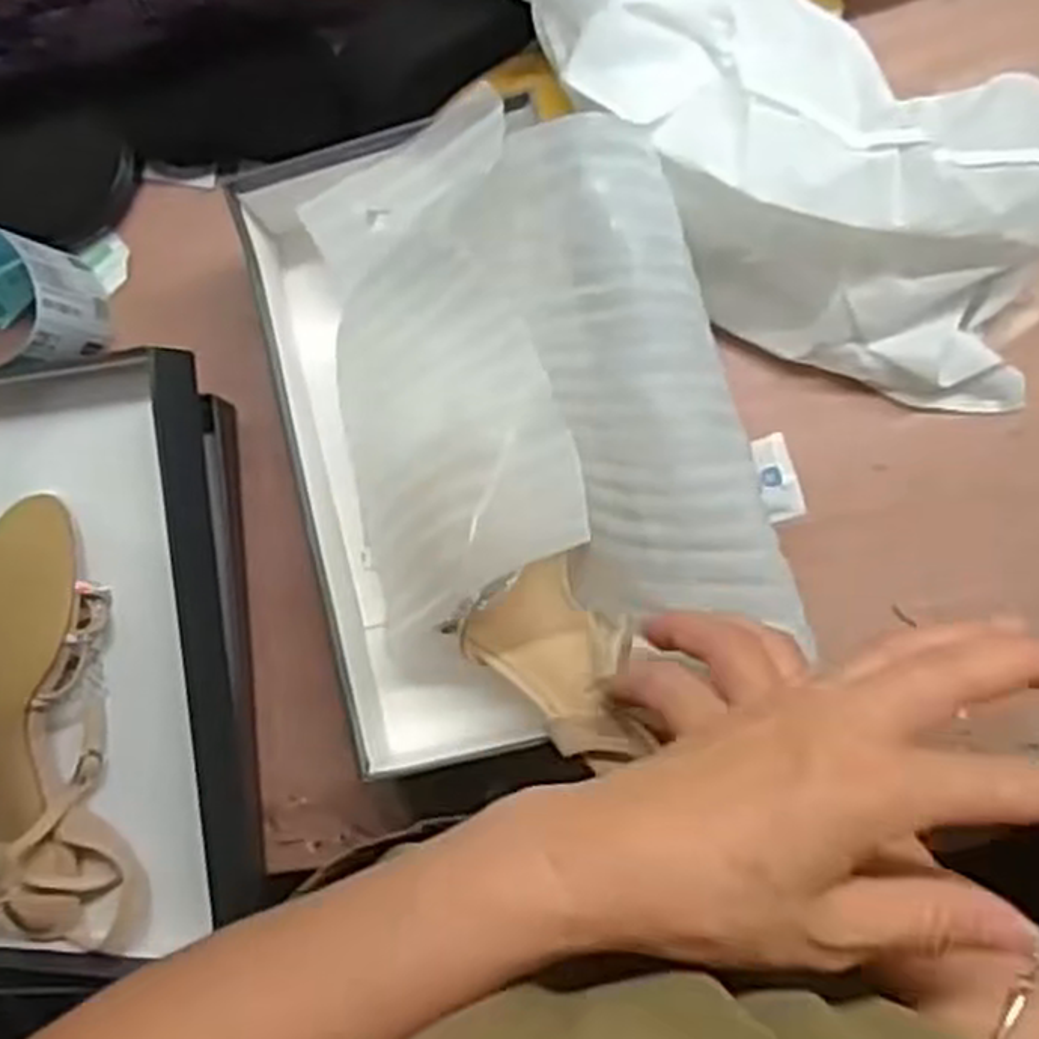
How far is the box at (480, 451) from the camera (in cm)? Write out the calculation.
Endpoints: (344, 145), (532, 744)
Physical span ≈ 30.3 cm
Span in pixels = √((532 - 344)² + (744 - 145)²) = 628 px
Focal length ≈ 1150 px
Distance from the camera = focal length × physical span / span in pixels = 1150 × 30.3 / 628 = 55.5 cm
